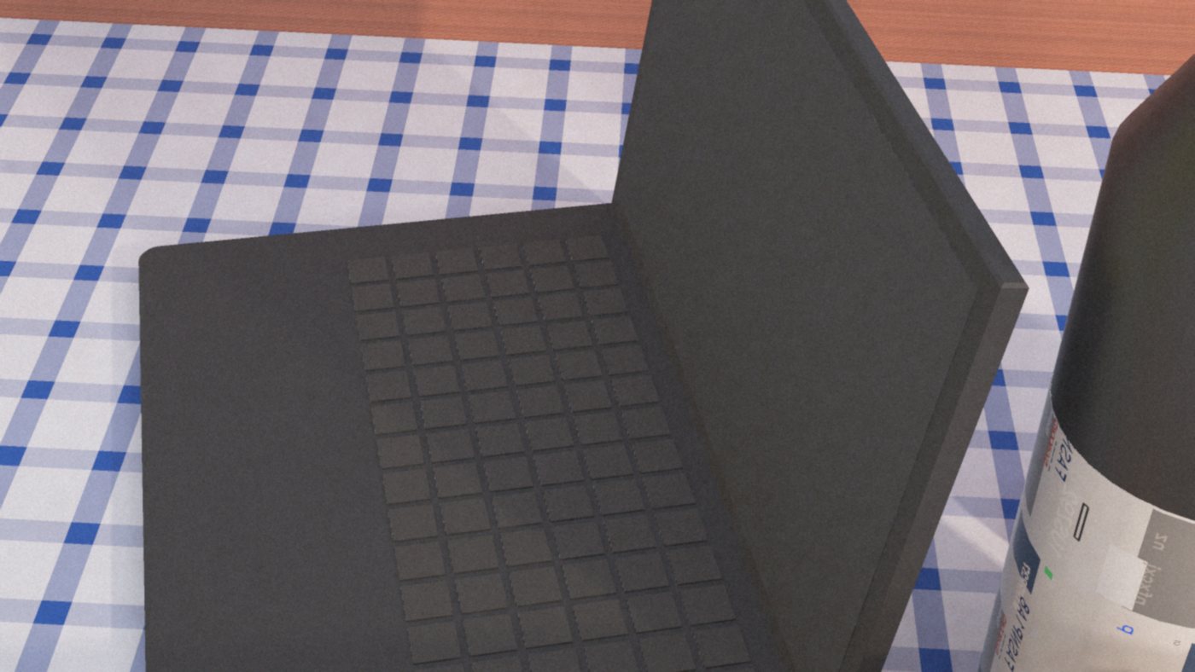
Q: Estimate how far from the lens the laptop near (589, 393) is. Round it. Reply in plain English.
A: The scene depth at the laptop near (589, 393) is 70 cm.
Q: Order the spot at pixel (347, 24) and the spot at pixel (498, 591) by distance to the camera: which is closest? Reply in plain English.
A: Looking at the spot at pixel (347, 24) and the spot at pixel (498, 591), what sits nearer the lens is the spot at pixel (498, 591).
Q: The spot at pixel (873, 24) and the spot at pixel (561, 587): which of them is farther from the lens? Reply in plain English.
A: Between the spot at pixel (873, 24) and the spot at pixel (561, 587), the object deeper in the scene is the spot at pixel (873, 24).
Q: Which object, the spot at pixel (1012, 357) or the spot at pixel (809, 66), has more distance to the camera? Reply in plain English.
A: Depth comparison of the spot at pixel (1012, 357) and the spot at pixel (809, 66): the farther is the spot at pixel (1012, 357).
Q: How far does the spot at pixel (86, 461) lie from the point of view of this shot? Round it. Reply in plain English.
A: Seen from the camera, the spot at pixel (86, 461) lies at a depth of 68 cm.
